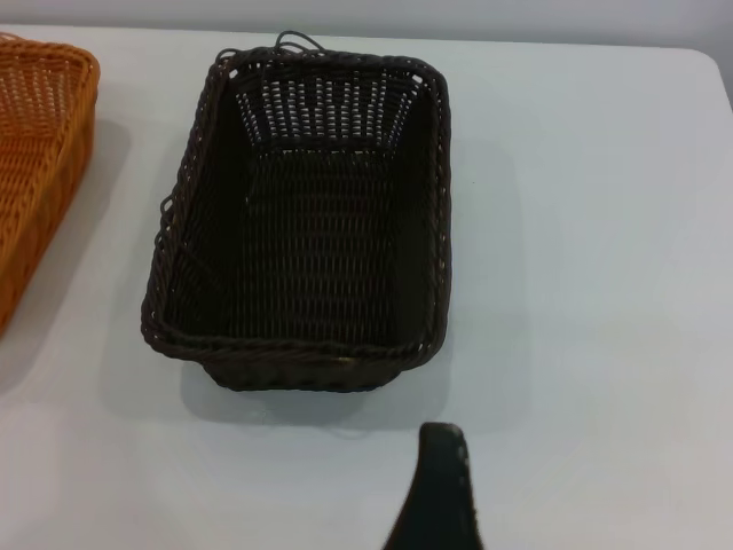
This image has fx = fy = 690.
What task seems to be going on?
A gripper seems to be positioned near baskets on a white table, perhaps to move items between them.

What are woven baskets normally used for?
Holding or storing items

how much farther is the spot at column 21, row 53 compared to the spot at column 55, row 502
15.7cm

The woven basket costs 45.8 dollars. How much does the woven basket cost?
45.8 dollars

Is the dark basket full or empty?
Empty

